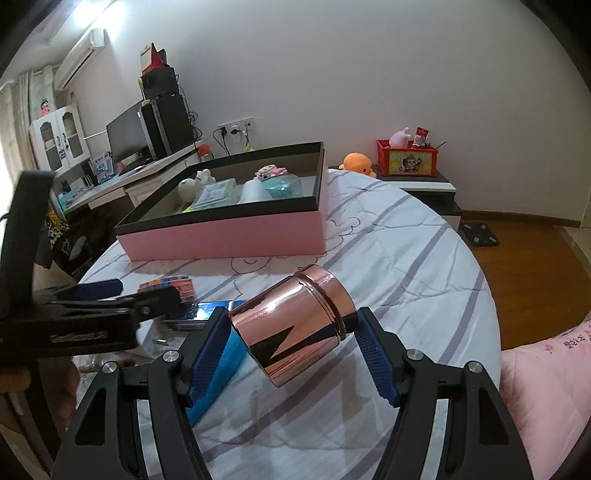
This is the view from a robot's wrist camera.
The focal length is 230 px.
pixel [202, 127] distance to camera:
127.8 centimeters
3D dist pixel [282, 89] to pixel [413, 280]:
134.0 centimeters
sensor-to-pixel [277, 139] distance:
127.9 centimeters
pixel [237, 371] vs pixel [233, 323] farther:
pixel [237, 371]
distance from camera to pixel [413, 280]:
16.4 centimeters
